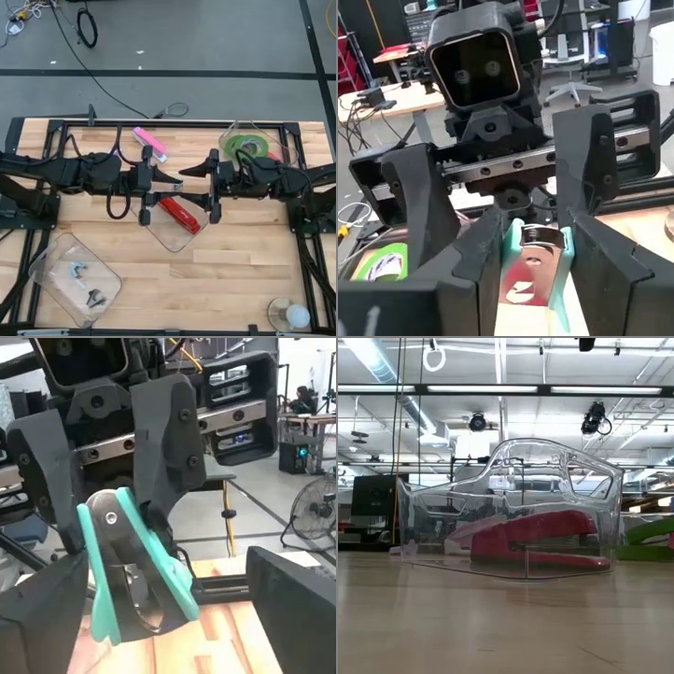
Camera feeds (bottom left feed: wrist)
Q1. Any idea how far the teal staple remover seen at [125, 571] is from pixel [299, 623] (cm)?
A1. Approx. 5.5 centimeters

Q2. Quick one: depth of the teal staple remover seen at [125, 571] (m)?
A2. Approx. 0.106 meters

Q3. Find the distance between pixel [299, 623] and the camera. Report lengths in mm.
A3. Approx. 79 millimeters

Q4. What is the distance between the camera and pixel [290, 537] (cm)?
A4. Approx. 287.9 centimeters

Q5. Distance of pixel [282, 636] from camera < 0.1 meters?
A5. Yes

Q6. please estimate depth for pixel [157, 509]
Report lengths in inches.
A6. Approx. 4.1 inches

